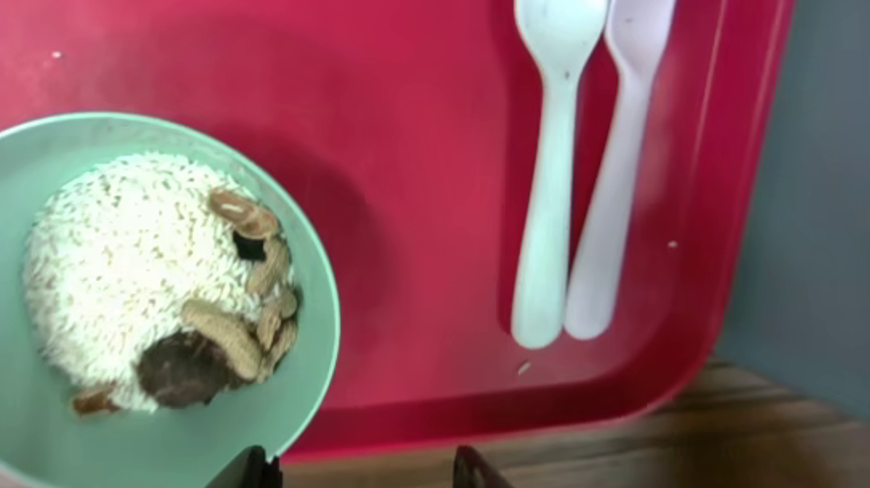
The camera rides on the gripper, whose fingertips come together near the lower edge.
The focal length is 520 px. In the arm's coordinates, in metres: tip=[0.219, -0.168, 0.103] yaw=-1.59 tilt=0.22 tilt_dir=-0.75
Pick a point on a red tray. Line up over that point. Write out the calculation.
Red tray: pixel (369, 93)
Going straight down, the gripper lands at: (330, 334)
Error right in the picture ≈ 0.018 m
Error up in the picture ≈ 0.072 m
Picture right, in the arm's axes = (cos(yaw), sin(yaw)) = (cos(-1.59), sin(-1.59)) = (-0.019, -1.000)
Picture up, in the arm's axes = (-sin(yaw), cos(yaw)) = (1.000, -0.019)
Move = error right × picture right + error up × picture up = 0.018 × (-0.019, -1.000) + 0.072 × (1.000, -0.019) = (0.072, -0.019) m
Target = tip + move = (0.219, -0.168) + (0.072, -0.019) = (0.291, -0.187) m
Length of the move = √(0.072² + (-0.019)²) = 0.074 m
Already lined up (within 0.02 m)? 0.074 ≥ 0.02, so no
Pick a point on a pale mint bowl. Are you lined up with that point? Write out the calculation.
Pale mint bowl: pixel (127, 461)
Going straight down, the gripper lands at: (330, 334)
Error right in the picture ≈ -0.068 m
Error up in the picture ≈ -0.049 m
Picture right, in the arm's axes = (cos(yaw), sin(yaw)) = (cos(-1.59), sin(-1.59)) = (-0.019, -1.000)
Picture up, in the arm's axes = (-sin(yaw), cos(yaw)) = (1.000, -0.019)
Move = error right × picture right + error up × picture up = -0.068 × (-0.019, -1.000) + (-0.049) × (1.000, -0.019) = (-0.048, 0.069) m
Target = tip + move = (0.219, -0.168) + (-0.048, 0.069) = (0.171, -0.099) m
Length of the move = √((-0.048)² + 0.069²) = 0.084 m
Lined up (within 0.02 m)? 0.084 ≥ 0.02, so no
